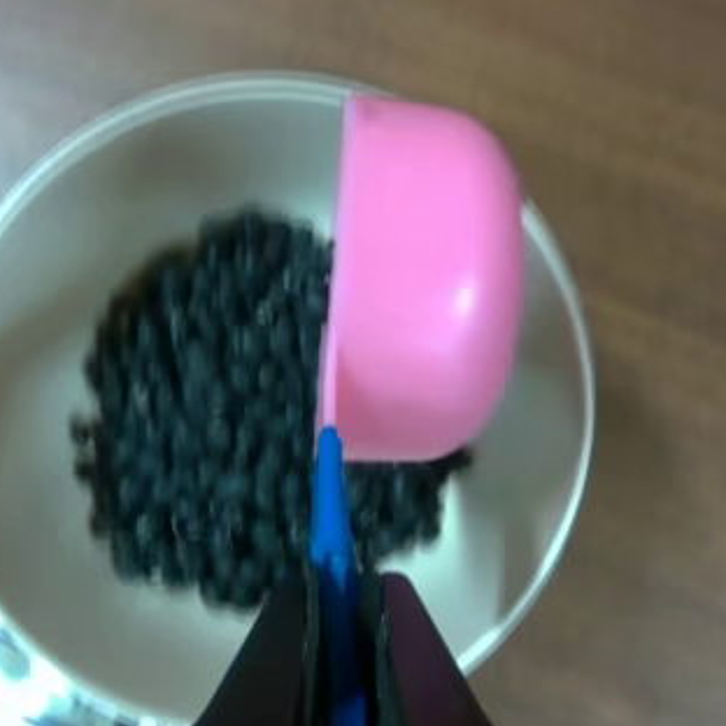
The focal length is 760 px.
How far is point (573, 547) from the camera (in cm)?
28.1
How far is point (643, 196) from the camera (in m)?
0.310
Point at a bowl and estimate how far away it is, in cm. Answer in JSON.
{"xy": [224, 145], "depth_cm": 22.6}
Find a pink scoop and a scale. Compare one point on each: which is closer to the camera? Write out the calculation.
Pink scoop: at (426, 278), depth: about 12.6 cm
Scale: at (8, 706), depth: about 25.4 cm
Compare the depths: 12.6 < 25.4
Closer: pink scoop
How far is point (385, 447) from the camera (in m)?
0.136
